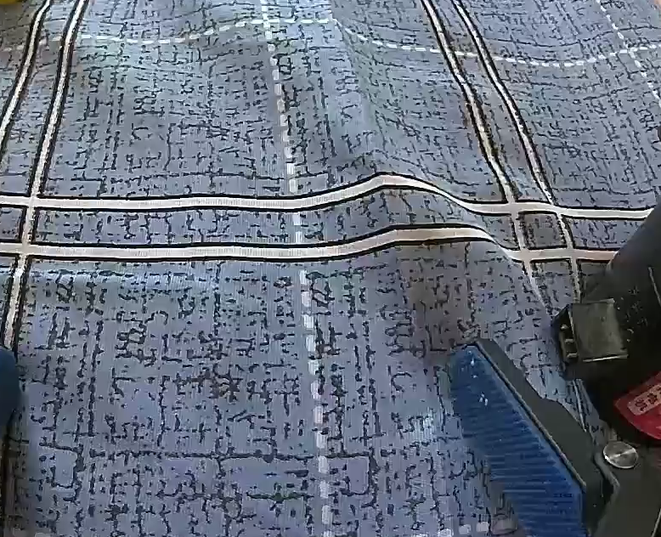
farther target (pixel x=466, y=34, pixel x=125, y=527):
Pixel x=466, y=34.
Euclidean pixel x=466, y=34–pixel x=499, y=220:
9 cm.
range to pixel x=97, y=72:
16 cm.
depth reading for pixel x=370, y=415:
12 cm.
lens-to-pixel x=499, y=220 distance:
15 cm.
